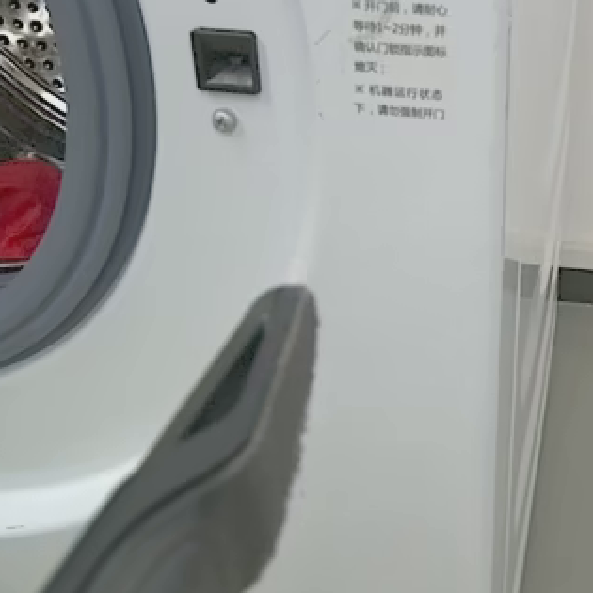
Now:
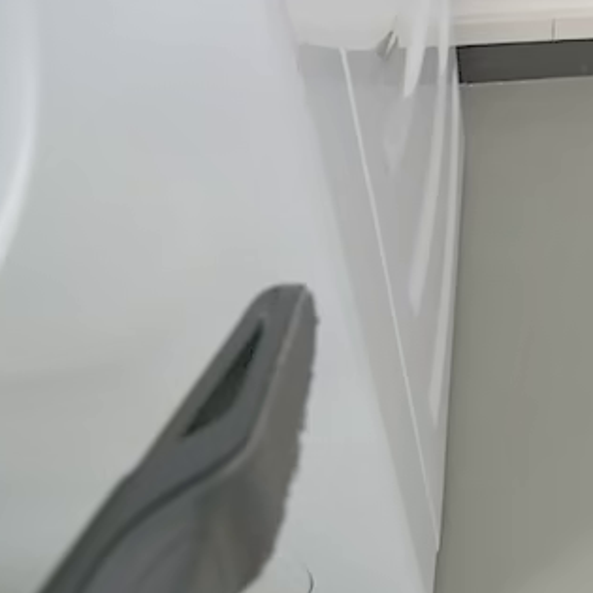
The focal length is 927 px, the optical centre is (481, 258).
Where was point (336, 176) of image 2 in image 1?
[501, 419]
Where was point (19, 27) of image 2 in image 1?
[292, 278]
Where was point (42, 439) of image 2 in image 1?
out of view
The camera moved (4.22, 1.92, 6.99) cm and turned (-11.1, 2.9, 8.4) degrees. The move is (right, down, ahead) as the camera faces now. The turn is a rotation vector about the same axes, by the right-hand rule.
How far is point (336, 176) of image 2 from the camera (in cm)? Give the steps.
In image 1: (501, 419)
Lens distortion: small
Corrected for the turn = (501, 419) rotated by (11.1, -2.9, -8.4) degrees = (464, 237)
Shift in x = 464 − 336 = 128 px
Pixels from centre = 464 − 481 = -17 px
Depth = (focal length × move right − pixels from centre × move ahead) / shift = (927 × 4.22 − (-17) × 6.99) / 128 = (3911.94 − (-118.83)) / 128 = 4030.77 / 128 = 31.5 cm
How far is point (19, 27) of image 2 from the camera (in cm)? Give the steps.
In image 1: (292, 278)
Lens distortion: small
Corrected for the turn = (292, 278) rotated by (11.1, -2.9, -8.4) degrees = (232, 128)
Shift in x = 232 − 19 = 213 px
Pixels from centre = 232 − 481 = -249 px
Depth = (focal length × move right − pixels from centre × move ahead) / shift = (927 × 4.22 − (-249) × 6.99) / 213 = (3911.94 − (-1740.51)) / 213 = 5652.45 / 213 = 26.5 cm
